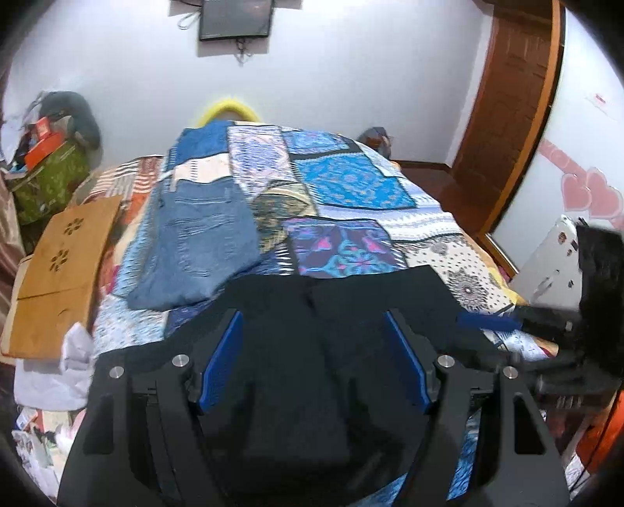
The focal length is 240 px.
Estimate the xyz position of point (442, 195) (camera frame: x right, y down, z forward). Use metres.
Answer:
(1.078, -0.472, 1.772)

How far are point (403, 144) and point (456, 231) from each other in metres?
1.675

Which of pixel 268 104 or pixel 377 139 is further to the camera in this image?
pixel 268 104

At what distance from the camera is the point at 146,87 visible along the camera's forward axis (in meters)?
0.875

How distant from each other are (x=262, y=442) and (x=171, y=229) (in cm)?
42.1

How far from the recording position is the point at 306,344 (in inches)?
8.28

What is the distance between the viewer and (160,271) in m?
0.348

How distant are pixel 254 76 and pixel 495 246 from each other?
5.995ft

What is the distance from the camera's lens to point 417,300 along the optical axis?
0.267m

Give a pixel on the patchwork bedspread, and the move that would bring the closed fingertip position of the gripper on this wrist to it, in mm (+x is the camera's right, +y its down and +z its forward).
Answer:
(351, 183), offset (92, -198, 426)

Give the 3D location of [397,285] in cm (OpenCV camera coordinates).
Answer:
(10.3, 4.1, 27.9)

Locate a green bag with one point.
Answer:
(47, 183)

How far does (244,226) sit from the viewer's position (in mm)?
417

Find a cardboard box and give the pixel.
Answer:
(62, 269)

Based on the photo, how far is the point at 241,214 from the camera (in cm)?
44.3

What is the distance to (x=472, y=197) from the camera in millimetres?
1868

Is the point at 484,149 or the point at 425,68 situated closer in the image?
the point at 425,68

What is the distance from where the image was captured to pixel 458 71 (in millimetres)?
1373

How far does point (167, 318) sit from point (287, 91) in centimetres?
145.3

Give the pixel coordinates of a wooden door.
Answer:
(507, 117)
